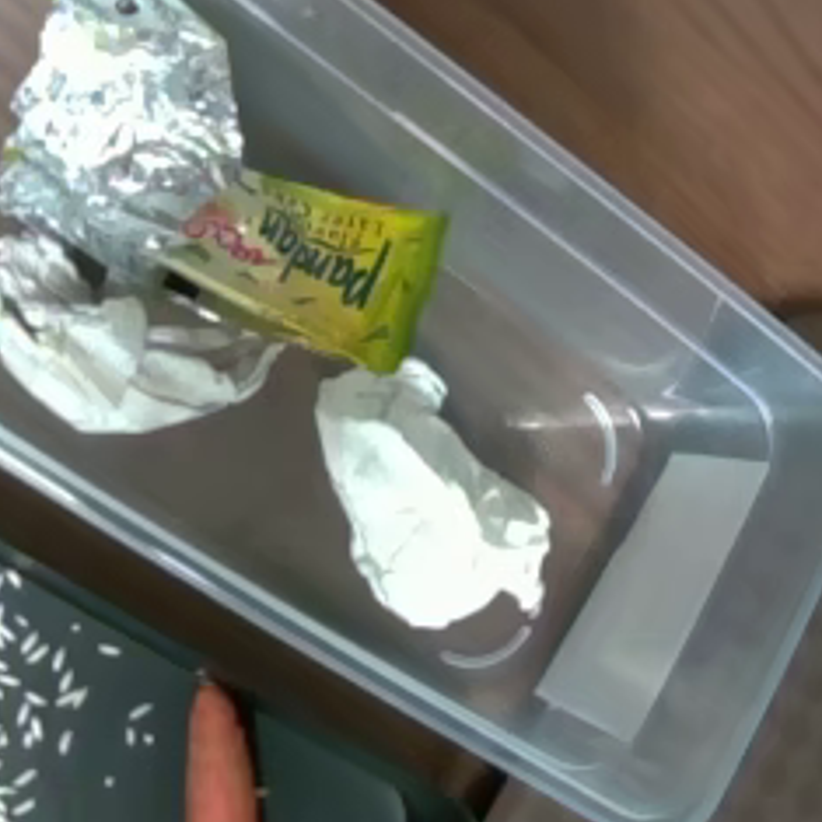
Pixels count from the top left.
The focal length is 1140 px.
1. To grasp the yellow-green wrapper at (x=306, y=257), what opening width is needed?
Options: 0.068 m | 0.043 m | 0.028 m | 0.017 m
0.068 m
